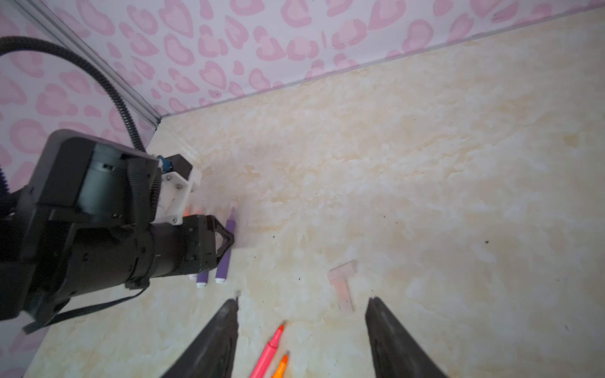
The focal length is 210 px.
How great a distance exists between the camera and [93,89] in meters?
0.58

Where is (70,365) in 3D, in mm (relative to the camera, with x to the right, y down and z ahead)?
(-392, 280, 359)

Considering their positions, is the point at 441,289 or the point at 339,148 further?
the point at 339,148

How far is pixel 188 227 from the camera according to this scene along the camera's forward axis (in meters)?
0.26

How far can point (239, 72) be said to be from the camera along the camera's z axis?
55.6cm

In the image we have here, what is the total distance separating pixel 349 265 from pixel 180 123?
607 millimetres

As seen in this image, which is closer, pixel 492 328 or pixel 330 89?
pixel 492 328

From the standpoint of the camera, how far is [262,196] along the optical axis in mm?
393

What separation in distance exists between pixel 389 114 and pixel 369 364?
0.35 metres

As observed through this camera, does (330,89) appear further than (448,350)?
Yes

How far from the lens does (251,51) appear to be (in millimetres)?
508

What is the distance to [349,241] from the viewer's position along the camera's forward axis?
0.30 metres

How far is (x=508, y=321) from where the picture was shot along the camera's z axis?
215mm

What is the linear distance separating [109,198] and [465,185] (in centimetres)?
39.1

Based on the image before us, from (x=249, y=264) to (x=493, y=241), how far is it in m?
0.33

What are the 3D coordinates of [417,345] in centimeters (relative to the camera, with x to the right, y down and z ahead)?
(3.7, 4.6, 6.7)

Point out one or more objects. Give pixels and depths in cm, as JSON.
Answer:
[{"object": "bare pink pen", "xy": [268, 351], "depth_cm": 26.2}]

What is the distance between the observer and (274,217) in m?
0.36
